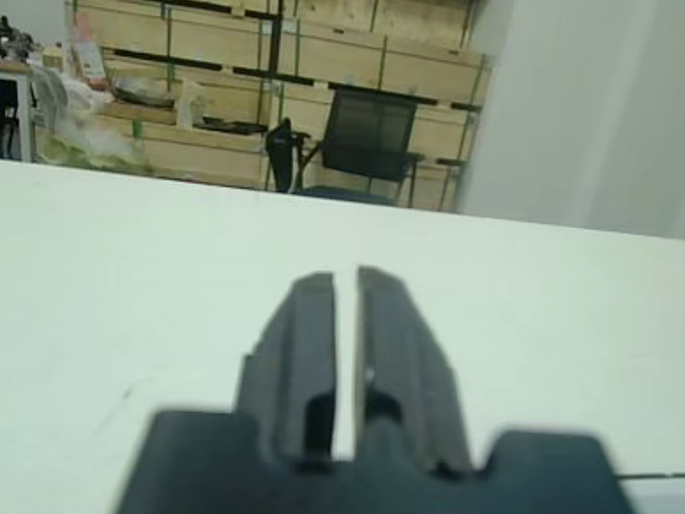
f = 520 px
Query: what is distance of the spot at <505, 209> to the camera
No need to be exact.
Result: In this image, the depth of the spot at <505, 209> is roughly 2.7 metres.
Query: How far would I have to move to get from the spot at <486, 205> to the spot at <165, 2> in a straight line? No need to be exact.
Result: The straight-line distance between the spot at <486, 205> and the spot at <165, 2> is 1.8 metres.
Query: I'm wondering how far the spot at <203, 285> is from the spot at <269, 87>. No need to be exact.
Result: Straight-line distance, the spot at <269, 87> to the spot at <203, 285>: 2.5 metres.
